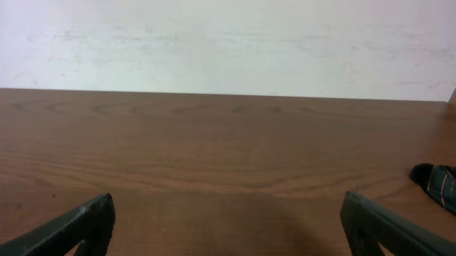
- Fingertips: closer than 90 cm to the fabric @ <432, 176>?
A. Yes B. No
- A.
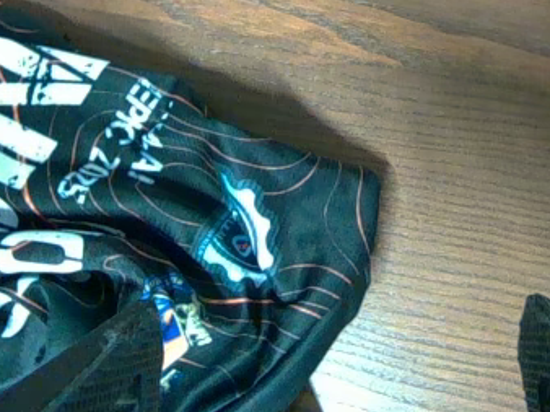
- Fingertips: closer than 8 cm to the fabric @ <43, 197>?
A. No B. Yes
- A.
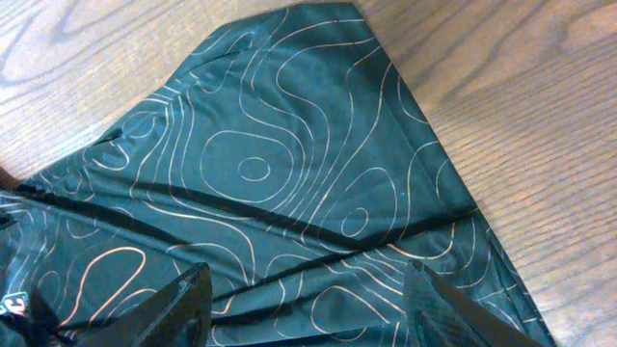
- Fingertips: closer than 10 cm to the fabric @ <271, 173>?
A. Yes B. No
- B.
